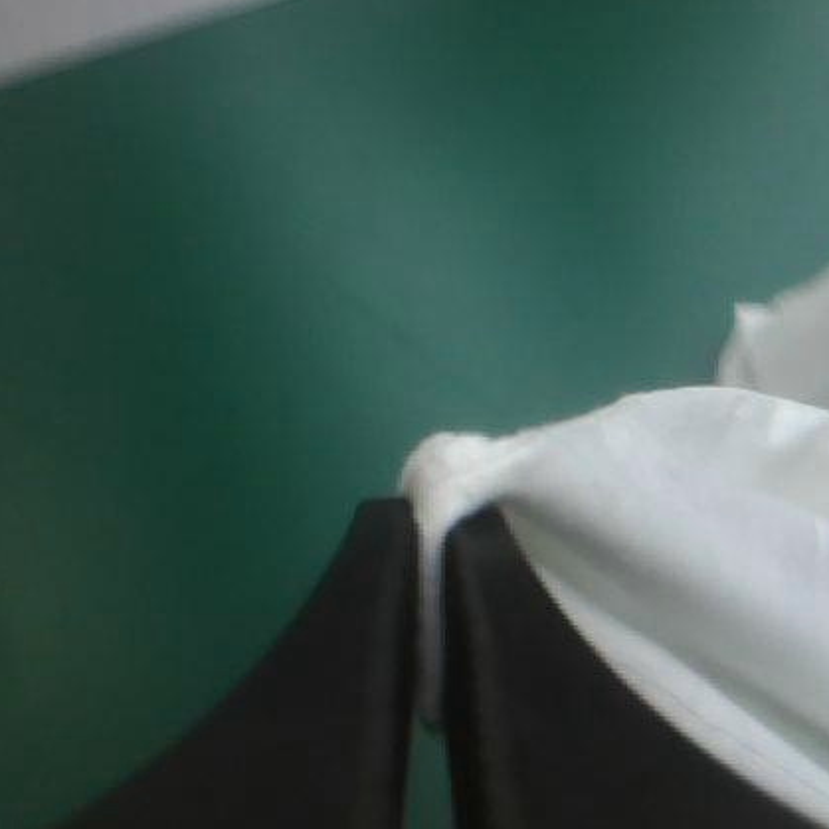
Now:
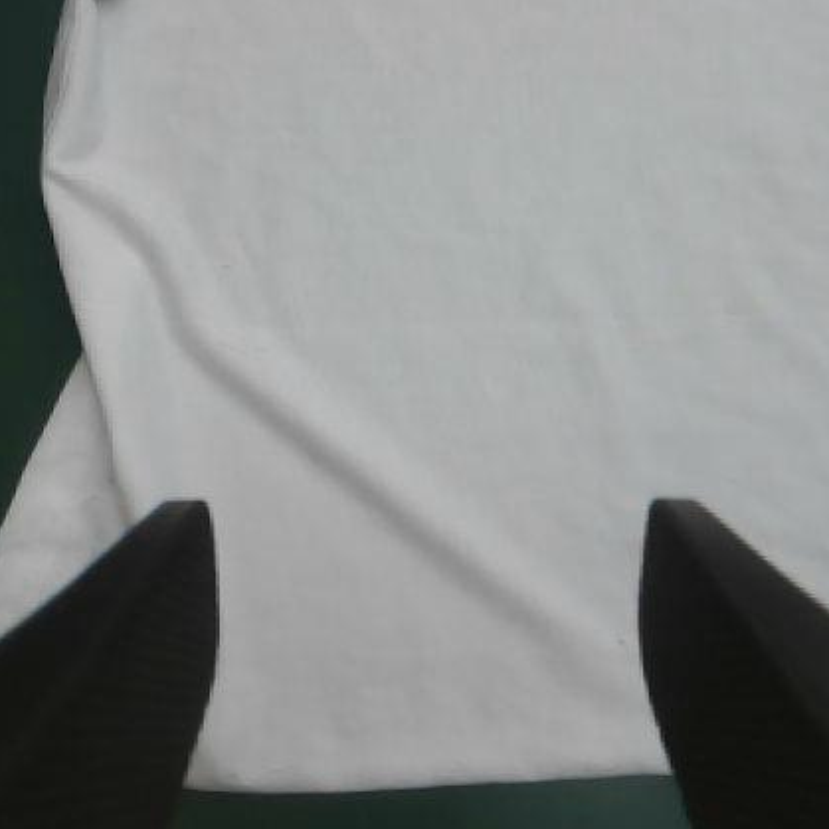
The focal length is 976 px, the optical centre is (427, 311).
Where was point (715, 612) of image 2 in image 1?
on the gripper
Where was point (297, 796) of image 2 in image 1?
out of view
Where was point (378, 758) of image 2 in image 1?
out of view
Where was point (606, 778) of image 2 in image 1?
out of view
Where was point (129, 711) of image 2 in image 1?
on the gripper
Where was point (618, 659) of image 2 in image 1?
out of view
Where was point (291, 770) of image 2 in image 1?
out of view
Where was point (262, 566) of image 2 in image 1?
out of view
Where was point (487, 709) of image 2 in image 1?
out of view
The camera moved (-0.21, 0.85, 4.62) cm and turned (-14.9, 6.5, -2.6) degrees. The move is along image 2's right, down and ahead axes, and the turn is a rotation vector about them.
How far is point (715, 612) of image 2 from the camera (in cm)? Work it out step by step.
Same point in image 1: it moves with the camera, so can't triangulate
Depth: about 9.4 cm
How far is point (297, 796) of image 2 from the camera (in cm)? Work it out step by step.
Same point in image 1: out of view, so can't triangulate
Depth: about 31.4 cm
